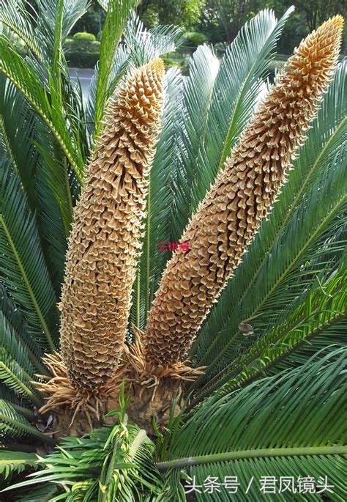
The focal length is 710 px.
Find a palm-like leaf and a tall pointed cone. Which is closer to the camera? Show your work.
Palm-like leaf: pixel (222, 112), depth ≈ 123.4 cm
Tall pointed cone: pixel (239, 200), depth ≈ 93.2 cm
Compare the depths: 93.2 < 123.4
Closer to the camera: tall pointed cone
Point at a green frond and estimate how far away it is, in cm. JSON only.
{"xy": [159, 202], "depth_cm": 123.0}
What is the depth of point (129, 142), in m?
0.892
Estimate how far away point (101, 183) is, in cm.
90.1
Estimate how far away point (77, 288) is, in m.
0.947
